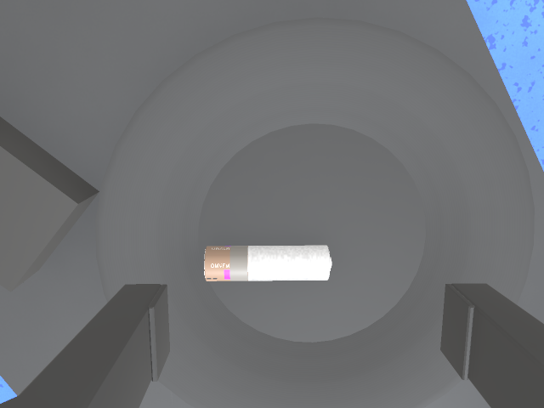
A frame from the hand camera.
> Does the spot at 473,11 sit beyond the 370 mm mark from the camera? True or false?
false
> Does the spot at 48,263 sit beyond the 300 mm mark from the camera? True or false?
false
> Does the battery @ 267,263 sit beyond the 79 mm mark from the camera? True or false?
true
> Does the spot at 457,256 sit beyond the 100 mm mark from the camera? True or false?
true
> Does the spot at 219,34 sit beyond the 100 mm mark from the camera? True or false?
true
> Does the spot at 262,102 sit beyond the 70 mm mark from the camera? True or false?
true
